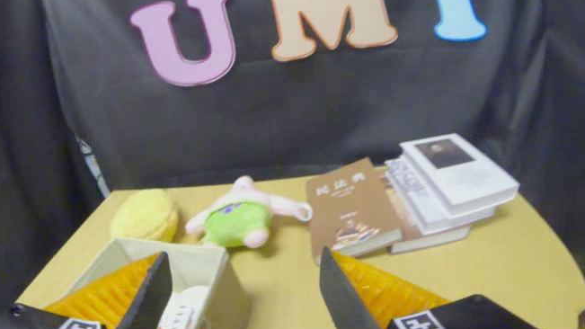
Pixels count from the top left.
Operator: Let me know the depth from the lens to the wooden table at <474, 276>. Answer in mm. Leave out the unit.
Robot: 411
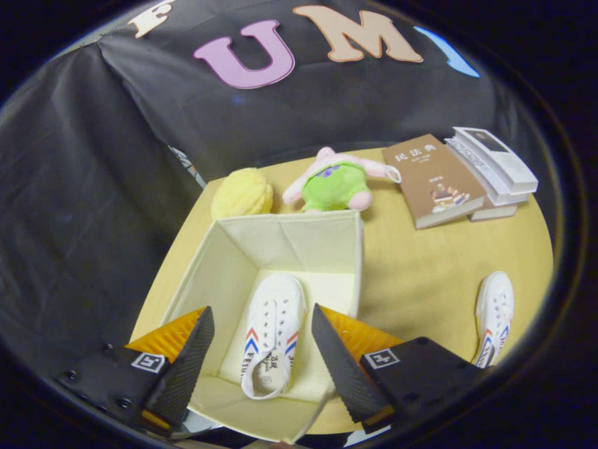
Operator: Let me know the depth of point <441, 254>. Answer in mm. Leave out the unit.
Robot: 299
